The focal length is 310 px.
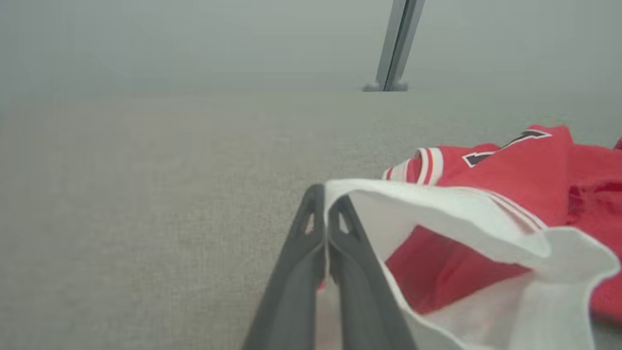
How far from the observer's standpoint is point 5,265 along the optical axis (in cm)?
17.6

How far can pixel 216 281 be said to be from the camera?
17.8 centimetres

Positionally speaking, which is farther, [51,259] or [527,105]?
[527,105]

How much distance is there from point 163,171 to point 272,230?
9.7 cm

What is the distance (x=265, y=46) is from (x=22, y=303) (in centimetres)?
56.7

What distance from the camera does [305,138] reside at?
0.28 m

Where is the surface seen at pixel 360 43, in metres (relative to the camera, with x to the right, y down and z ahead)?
(0.107, -0.287, 0.659)

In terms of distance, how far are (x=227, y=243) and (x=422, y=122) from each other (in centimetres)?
22.8

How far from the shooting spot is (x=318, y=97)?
0.34 meters

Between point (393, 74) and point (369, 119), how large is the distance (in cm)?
48.4

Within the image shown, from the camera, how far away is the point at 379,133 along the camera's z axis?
29.1cm

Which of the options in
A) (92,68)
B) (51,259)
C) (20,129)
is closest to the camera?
(51,259)

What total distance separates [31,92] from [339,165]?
0.64 m

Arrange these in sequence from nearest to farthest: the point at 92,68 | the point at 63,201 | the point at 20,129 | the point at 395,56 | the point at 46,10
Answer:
the point at 63,201, the point at 20,129, the point at 46,10, the point at 92,68, the point at 395,56

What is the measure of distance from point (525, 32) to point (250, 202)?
0.84 m

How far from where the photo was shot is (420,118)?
317 millimetres

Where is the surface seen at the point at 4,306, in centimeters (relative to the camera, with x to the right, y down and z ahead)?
(-15.8, 6.8, 16.1)

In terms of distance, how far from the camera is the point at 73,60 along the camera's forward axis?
570 mm

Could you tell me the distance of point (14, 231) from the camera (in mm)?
192

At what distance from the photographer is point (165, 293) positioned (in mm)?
171

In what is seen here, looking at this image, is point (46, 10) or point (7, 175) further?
point (46, 10)

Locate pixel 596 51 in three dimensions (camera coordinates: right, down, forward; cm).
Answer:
(79.8, -34.6, 77.9)

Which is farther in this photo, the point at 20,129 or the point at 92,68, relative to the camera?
the point at 92,68
